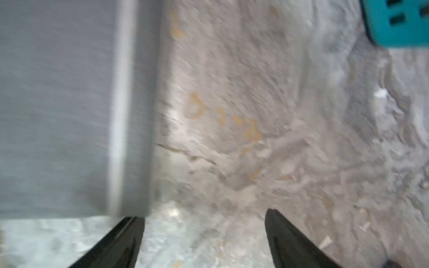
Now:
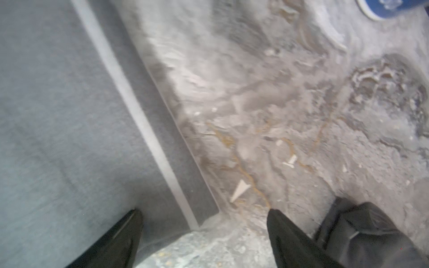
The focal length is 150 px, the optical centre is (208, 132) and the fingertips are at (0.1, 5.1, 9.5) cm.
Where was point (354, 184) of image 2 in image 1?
[403, 251]
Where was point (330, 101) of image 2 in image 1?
[406, 183]
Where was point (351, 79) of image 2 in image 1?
[425, 168]
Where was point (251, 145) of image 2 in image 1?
[342, 210]
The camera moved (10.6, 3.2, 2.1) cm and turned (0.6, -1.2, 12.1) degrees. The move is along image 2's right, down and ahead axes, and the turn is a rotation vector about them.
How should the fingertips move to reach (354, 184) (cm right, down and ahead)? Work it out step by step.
In image 1: (403, 251)
Lens distortion: small
Without the rotation = (403, 251) rotated by (-0.6, 1.2, -12.1) degrees = (435, 212)
Parallax in x = 435 - 354 = 81 px
Pixels from centre = 435 - 208 = 227 px
Depth = (focal length * move right - pixels from centre * move ahead) / parallax = (150 * 10.6 - 227 * 2.1) / 81 = (1590 - 476.7) / 81 = 1113.3 / 81 = 13.7 cm
Right of the camera ≈ 13.3 cm
Down from the camera ≈ 4.4 cm
Offset = (right, down, depth) - fingertips = (13.3, 4.4, 13.7) - (0.1, 5.1, 9.5) = (13.2, -0.7, 4.2) cm
Between the fingers? no
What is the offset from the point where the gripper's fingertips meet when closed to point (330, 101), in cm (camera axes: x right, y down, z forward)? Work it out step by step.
In image 1: (406, 183)
Lens distortion: small
Without the rotation = (406, 183) rotated by (-0.6, 1.2, -12.1) degrees = (422, 142)
Parallax in x = 422 - 330 = 92 px
Pixels from centre = 422 - 208 = 214 px
Depth = (focal length * move right - pixels from centre * move ahead) / parallax = (150 * 10.6 - 214 * 2.1) / 92 = (1590 - 449.4) / 92 = 1140.6 / 92 = 12.4 cm
Right of the camera ≈ 10.1 cm
Down from the camera ≈ -2.4 cm
Offset = (right, down, depth) - fingertips = (10.1, -2.4, 12.4) - (0.1, 5.1, 9.5) = (10.0, -7.5, 2.9) cm
Between the fingers? no
